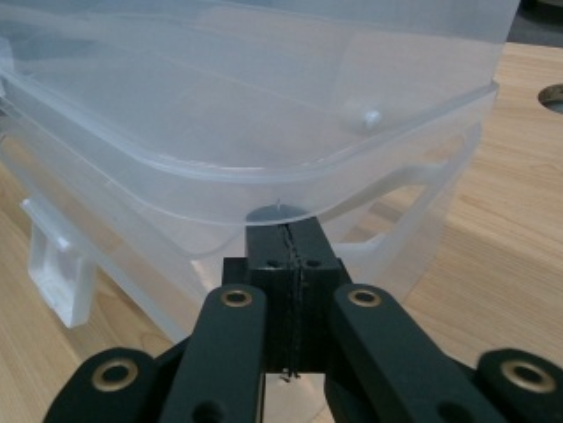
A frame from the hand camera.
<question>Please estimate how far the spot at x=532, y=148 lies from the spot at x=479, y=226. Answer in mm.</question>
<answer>97 millimeters.</answer>
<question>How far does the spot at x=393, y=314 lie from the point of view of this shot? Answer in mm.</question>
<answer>72 millimeters.</answer>
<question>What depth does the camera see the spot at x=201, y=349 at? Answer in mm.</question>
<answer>60 millimeters.</answer>
